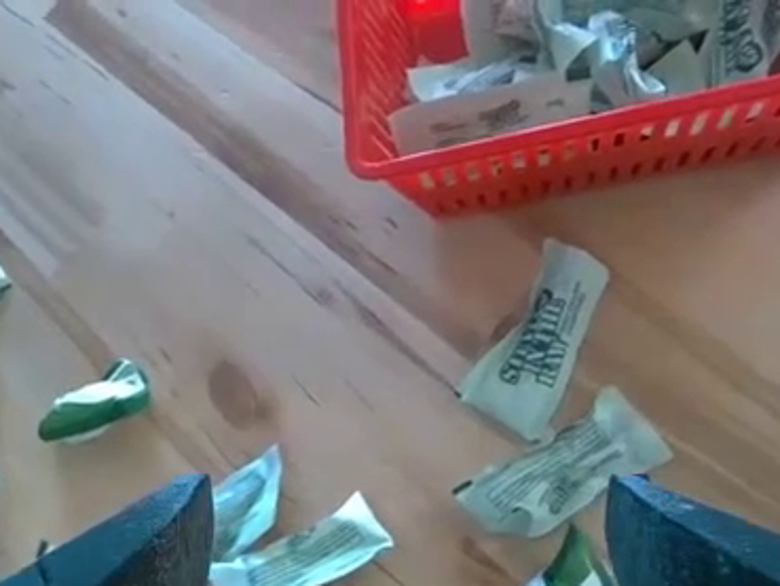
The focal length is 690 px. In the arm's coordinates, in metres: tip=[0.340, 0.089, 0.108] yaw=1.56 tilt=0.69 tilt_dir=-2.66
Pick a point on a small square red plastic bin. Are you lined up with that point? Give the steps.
Small square red plastic bin: pixel (757, 117)
Spot straight below the gripper: (524, 523)
Error right in the image ≈ 0.074 m
Error up in the image ≈ 0.109 m
Image right, in the arm's axes = (cos(yaw), sin(yaw)) = (cos(1.56), sin(1.56)) = (0.011, 1.000)
Image up, in the arm's axes = (-sin(yaw), cos(yaw)) = (-1.000, 0.011)
Move = error right × image right + error up × image up = 0.074 × (0.011, 1.000) + 0.109 × (-1.000, 0.011) = (-0.108, 0.075) m
Goal = tip + move = (0.340, 0.089) + (-0.108, 0.075) = (0.232, 0.164) m
Distance to move = √((-0.108)² + 0.075²) = 0.131 m
Lined up (within 0.02 m)? 0.131 ≥ 0.02, so no
